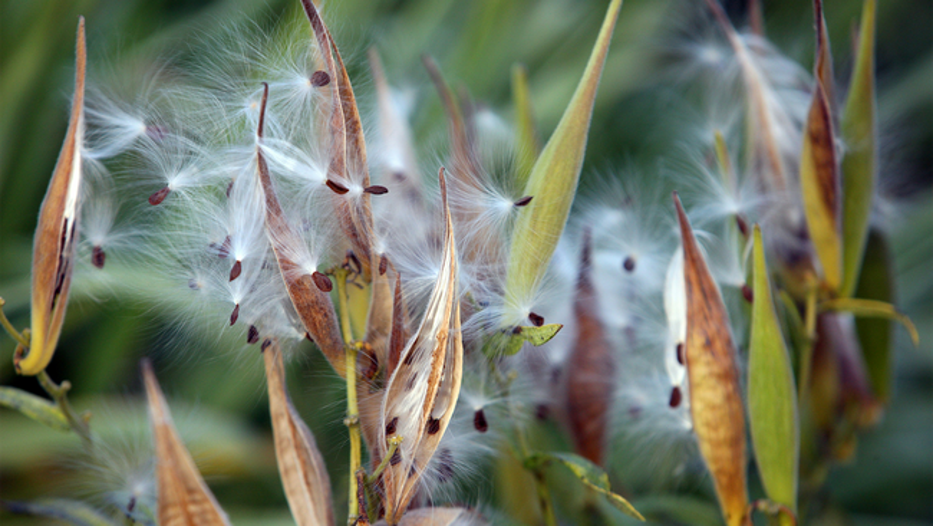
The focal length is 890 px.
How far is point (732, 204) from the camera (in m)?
0.253
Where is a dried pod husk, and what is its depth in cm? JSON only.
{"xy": [56, 236], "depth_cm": 20.2}
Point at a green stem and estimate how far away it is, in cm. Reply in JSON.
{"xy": [66, 407], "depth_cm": 20.7}
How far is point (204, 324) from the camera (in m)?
0.212
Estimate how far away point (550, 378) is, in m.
0.257
